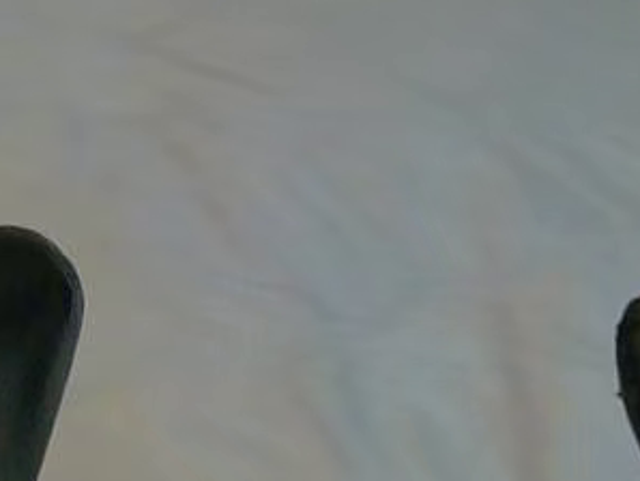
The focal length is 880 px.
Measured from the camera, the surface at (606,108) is 19.8 in away.
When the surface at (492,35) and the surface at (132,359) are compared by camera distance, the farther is the surface at (492,35).
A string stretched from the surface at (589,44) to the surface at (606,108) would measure 3.2 in.
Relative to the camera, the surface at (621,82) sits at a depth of 21.0 in.
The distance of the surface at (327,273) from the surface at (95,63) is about 6.7 in.
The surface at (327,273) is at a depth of 13.6 in.
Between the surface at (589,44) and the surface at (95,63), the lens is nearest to the surface at (95,63).
